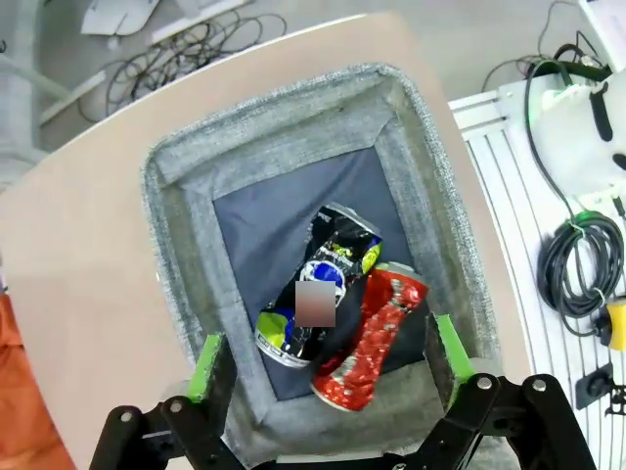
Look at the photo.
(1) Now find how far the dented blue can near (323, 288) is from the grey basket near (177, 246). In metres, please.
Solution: About 0.124 metres.
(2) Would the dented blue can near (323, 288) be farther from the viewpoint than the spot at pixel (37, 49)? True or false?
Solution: False
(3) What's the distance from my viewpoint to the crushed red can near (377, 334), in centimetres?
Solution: Close to 26.6 centimetres.
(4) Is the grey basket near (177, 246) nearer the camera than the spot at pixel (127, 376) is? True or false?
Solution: True
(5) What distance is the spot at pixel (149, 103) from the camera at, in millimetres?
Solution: It's about 344 millimetres away.
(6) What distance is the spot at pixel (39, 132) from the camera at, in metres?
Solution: It's 1.242 metres away.
